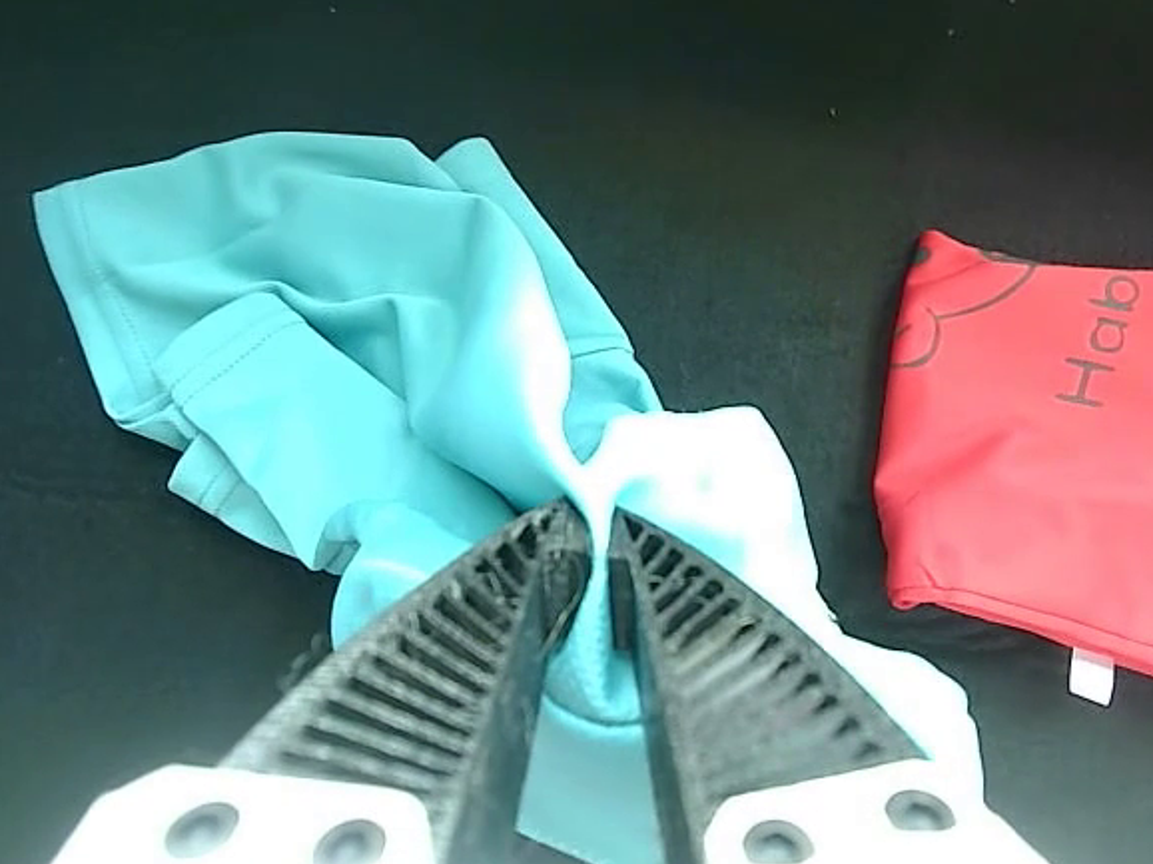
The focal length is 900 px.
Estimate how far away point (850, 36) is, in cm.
36.6
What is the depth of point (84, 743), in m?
0.31
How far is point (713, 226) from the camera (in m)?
0.35
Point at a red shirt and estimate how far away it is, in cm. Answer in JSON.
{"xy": [1080, 465], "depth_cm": 30.0}
